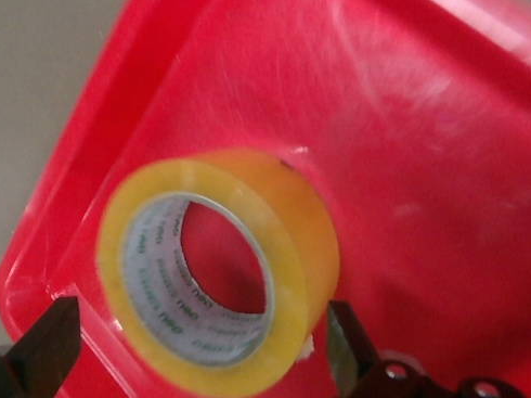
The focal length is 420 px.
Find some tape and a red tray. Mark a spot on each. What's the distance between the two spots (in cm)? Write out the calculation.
Tape: at (216, 350), depth ≈ 19.8 cm
Red tray: at (290, 27), depth ≈ 19.8 cm
Difference in the image plane ≈ 15.7 cm
Depth difference = 19.8 − 19.8 = 0.0 cm
Straight-line distance = √(difference in the image plane² + depth difference²) = √(15.7² + 0.0²) = 15.7 cm
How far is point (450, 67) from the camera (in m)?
0.17
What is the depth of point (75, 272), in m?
0.30
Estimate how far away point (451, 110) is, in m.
0.17
